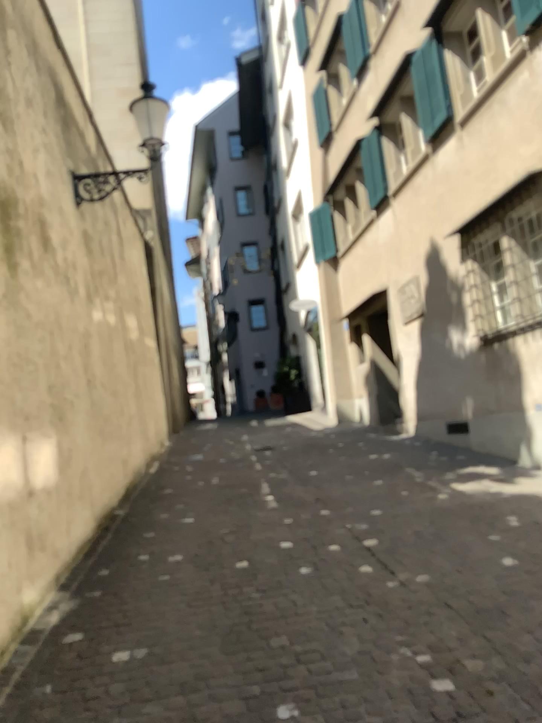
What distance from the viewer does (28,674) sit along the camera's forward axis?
9.77 ft

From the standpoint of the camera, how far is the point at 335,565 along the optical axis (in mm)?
4188

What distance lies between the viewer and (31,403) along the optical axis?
4.14 meters

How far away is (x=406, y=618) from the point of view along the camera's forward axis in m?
3.28

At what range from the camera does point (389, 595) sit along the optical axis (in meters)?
3.60

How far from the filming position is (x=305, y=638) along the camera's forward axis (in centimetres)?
315

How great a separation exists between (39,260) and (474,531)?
13.2 feet

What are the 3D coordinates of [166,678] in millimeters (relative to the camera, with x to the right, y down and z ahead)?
(-511, 1541, 2867)

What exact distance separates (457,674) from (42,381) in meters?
3.32

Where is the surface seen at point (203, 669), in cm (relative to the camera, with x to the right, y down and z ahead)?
(-34, 153, 292)

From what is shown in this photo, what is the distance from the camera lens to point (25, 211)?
4.55 m

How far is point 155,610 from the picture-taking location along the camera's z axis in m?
3.66

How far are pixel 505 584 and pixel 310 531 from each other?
1766mm

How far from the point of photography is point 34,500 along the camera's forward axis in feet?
12.6

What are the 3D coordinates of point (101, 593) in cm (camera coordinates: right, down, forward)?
(-114, 157, 397)
